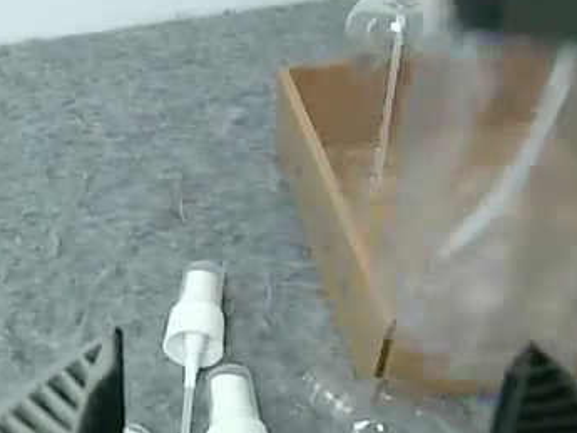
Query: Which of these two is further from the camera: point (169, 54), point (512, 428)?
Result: point (169, 54)
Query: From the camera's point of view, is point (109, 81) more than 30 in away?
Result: no
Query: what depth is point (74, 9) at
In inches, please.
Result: 16.8 in
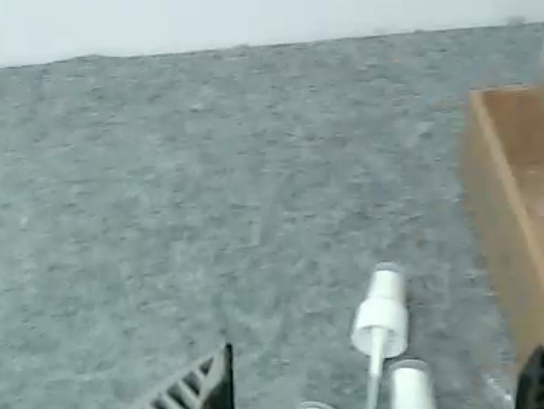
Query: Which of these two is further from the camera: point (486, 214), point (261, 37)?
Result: point (261, 37)
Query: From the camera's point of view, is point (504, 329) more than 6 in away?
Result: yes
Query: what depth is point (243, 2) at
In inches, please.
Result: 16.7 in
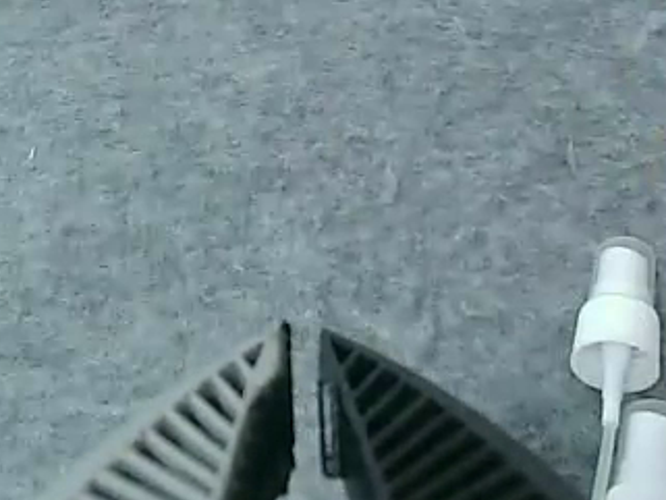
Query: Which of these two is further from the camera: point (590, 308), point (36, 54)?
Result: point (36, 54)
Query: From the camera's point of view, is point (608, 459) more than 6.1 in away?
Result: yes
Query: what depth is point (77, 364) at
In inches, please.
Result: 9.9 in
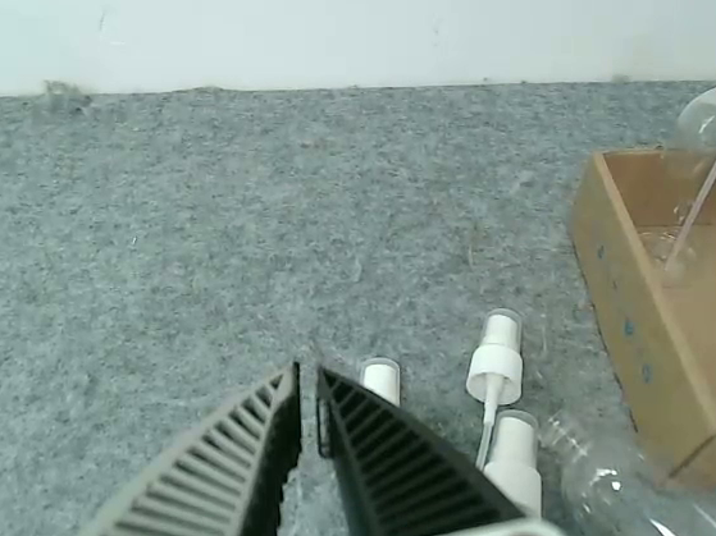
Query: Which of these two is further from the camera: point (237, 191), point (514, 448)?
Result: point (237, 191)
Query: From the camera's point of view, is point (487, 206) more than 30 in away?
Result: no
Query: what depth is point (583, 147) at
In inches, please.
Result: 12.8 in
